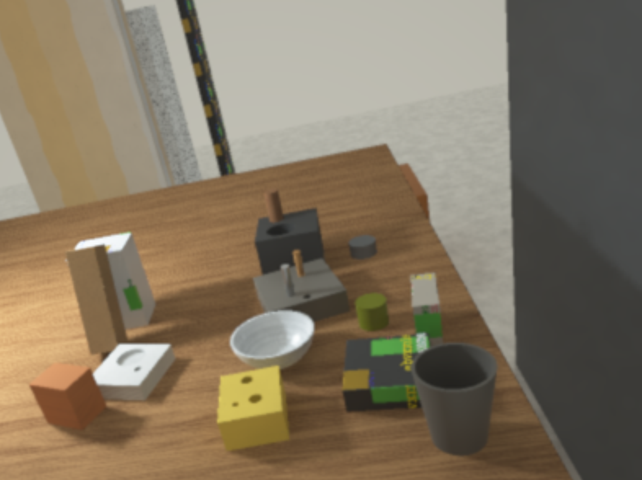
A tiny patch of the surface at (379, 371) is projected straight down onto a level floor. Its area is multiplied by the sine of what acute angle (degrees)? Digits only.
90
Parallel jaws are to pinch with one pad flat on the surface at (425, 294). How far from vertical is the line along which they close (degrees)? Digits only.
0
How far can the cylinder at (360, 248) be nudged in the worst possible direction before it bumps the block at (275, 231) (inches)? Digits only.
1.6
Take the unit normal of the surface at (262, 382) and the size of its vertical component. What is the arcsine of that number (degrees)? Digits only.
90
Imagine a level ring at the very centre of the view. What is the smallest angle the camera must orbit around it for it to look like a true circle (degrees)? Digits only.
67
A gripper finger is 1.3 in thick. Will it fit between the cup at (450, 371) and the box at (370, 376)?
No
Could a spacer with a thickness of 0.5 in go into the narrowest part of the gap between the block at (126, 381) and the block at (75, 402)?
No
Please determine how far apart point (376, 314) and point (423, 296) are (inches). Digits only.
2.8
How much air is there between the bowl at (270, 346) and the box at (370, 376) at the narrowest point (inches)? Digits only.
1.6
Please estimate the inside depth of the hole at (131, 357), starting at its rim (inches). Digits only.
0.3
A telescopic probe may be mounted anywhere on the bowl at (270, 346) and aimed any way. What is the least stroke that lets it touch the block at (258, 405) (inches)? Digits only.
0.7
